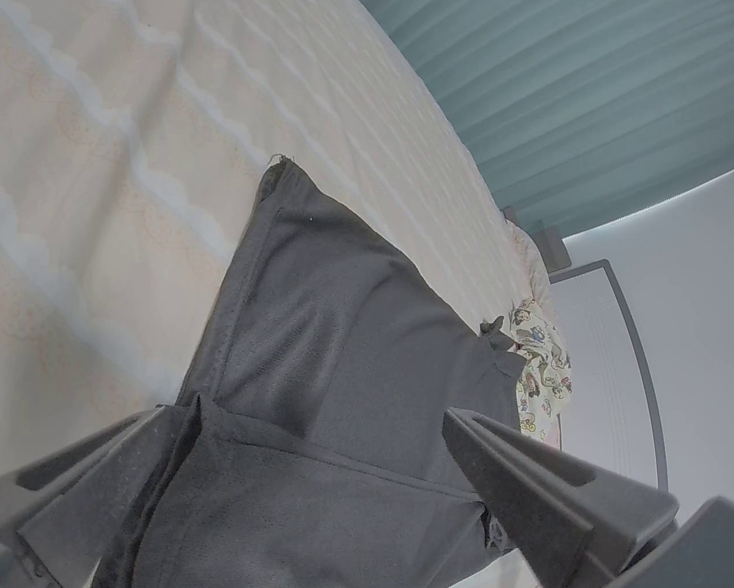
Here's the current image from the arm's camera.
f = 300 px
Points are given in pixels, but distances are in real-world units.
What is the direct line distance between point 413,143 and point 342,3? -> 19.4 inches
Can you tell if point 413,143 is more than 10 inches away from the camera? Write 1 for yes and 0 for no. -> 1
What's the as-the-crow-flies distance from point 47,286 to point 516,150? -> 72.4 inches
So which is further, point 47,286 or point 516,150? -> point 516,150
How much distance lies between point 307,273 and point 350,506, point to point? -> 6.0 inches
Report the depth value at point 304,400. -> 6.1 inches
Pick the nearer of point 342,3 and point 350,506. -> point 350,506
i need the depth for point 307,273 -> 7.5 inches
